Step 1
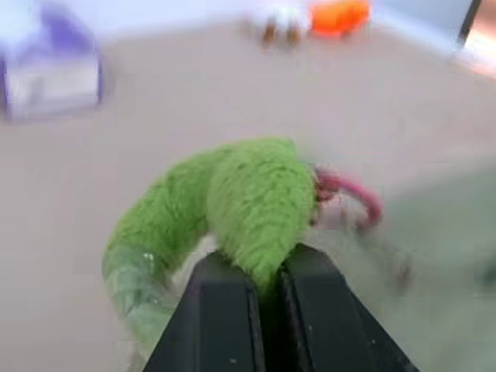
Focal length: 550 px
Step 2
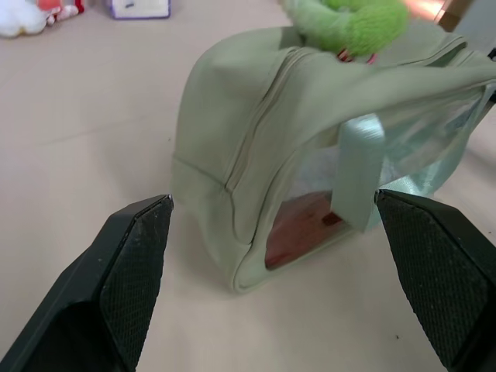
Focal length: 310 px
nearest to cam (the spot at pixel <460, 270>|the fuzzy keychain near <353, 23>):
spot at pixel <460, 270>
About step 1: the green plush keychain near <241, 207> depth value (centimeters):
9.5
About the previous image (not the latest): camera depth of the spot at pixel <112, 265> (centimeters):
12.1
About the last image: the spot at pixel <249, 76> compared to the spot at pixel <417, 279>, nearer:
spot at pixel <417, 279>
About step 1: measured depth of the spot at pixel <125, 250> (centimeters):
12.2
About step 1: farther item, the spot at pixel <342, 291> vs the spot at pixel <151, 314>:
spot at pixel <151, 314>
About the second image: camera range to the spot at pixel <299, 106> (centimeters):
14.1
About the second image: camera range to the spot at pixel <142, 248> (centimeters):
7.6
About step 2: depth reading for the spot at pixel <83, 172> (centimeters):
26.4
